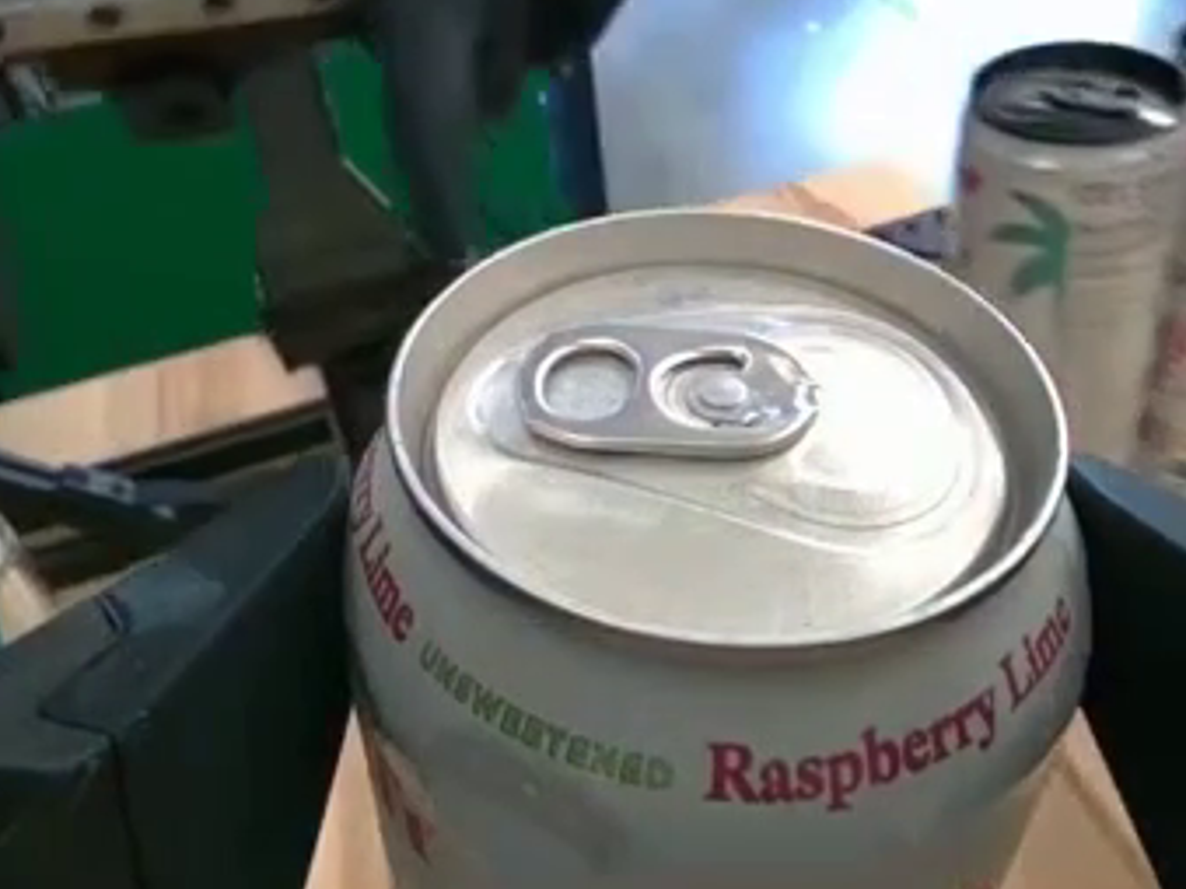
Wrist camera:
What's the grasp width for the lid at 722,456? No need to be exact.
around 4 centimetres
For my depth test, please say which of the red-and-white canned beverage at 715,554 and the can at 1072,134 is the farther object.
the can
